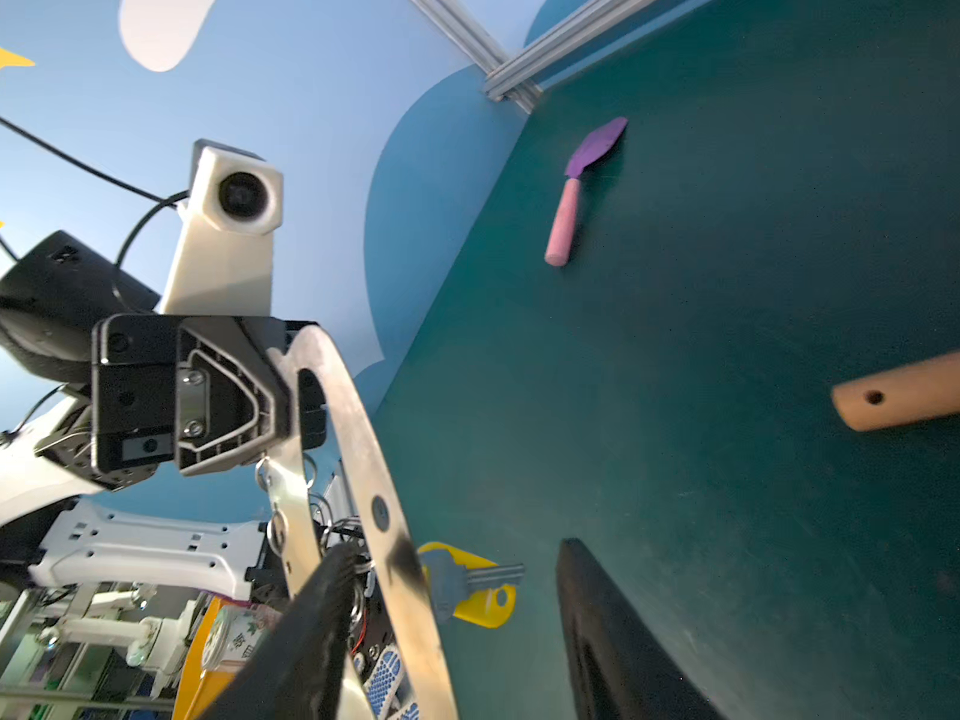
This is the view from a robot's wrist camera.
Which way should I push the wooden handle at pixel (913, 391) to get it closer to the pink handle at pixel (565, 216): left or right, from the camera's view?
Answer: left
Is the list [the pink handle at pixel (565, 216), the wooden handle at pixel (913, 391)] already sorted by image x from smallest to largest, with x growing rightward?
Answer: yes
A scanner reads this picture one horizontal line at a time, beginning with the bottom line. Which of the pink handle at pixel (565, 216) or the wooden handle at pixel (913, 391) does it reach first?
Answer: the wooden handle
